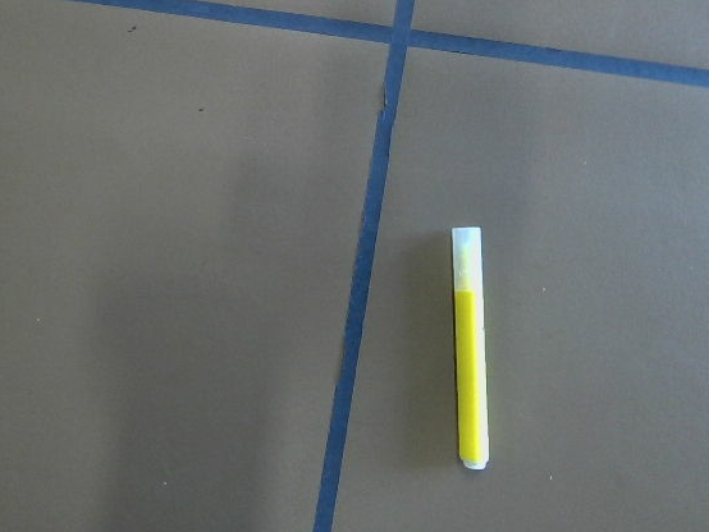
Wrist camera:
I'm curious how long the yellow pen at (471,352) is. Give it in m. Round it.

0.13 meters, roughly.

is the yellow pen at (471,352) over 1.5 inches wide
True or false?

False

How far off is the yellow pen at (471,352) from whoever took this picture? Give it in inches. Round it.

I'd say 13 inches.

